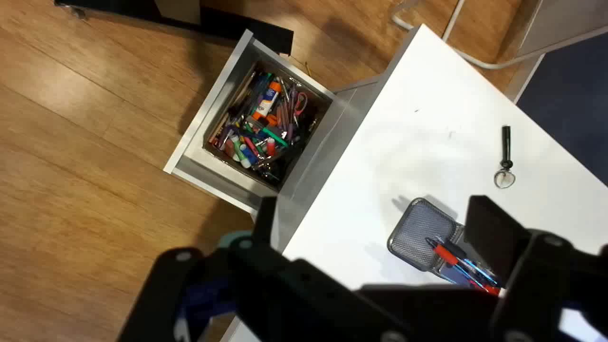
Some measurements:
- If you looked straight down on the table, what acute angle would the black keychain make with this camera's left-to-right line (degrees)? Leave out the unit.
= 89
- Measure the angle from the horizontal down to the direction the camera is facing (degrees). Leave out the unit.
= 74
